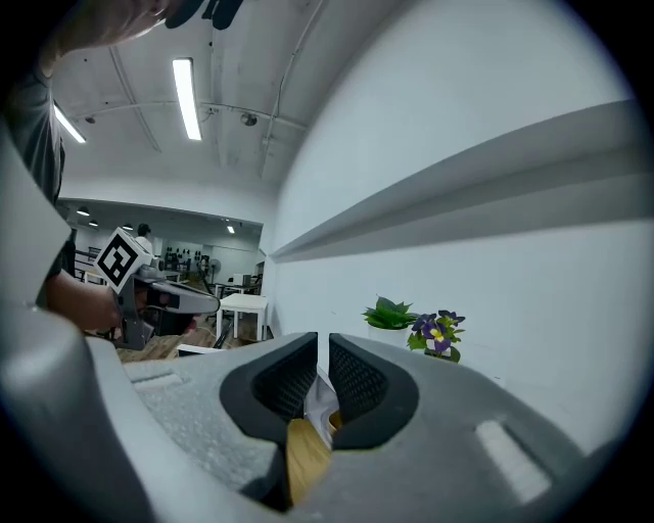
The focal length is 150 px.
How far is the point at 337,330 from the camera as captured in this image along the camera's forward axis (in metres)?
0.845

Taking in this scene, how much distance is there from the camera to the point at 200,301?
0.176 meters

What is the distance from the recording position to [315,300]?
1143 millimetres

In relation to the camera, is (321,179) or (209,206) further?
(209,206)

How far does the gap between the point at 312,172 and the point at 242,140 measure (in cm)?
195.9

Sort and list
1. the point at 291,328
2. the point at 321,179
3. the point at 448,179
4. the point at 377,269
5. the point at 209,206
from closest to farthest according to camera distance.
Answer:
1. the point at 448,179
2. the point at 377,269
3. the point at 321,179
4. the point at 291,328
5. the point at 209,206

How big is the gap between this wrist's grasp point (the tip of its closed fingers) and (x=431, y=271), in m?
0.470

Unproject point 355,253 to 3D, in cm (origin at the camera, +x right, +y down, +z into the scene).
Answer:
(14.7, -3.5, 79.1)

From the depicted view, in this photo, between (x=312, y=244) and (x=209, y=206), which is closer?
(x=312, y=244)

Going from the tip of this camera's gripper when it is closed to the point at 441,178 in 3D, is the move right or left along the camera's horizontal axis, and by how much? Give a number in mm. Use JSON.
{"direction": "right", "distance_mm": 314}

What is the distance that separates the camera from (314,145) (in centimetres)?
120.7

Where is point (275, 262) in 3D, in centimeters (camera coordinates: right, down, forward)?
(-98.0, 2.6, 286.7)

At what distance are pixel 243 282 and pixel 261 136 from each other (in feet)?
9.777

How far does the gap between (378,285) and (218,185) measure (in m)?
3.372

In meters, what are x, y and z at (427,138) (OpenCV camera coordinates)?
(0.263, -0.320, 0.298)

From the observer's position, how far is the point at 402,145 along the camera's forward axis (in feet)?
1.236

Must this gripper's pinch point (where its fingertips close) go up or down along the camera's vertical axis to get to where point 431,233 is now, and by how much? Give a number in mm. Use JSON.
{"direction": "up", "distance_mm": 141}

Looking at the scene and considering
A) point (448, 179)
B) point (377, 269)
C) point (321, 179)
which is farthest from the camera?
point (321, 179)

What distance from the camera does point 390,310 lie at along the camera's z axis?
37.7cm

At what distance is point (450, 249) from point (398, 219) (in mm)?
239

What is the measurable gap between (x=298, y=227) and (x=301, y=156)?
0.971 m

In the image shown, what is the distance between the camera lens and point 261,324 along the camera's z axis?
1.671 meters

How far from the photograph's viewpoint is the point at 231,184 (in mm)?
2599

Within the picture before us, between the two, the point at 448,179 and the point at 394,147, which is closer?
the point at 448,179

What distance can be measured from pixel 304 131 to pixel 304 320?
2326 millimetres

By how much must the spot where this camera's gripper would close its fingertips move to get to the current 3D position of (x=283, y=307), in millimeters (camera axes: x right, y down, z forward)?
(-567, 577, 1861)

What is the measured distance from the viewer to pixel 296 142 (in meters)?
1.945
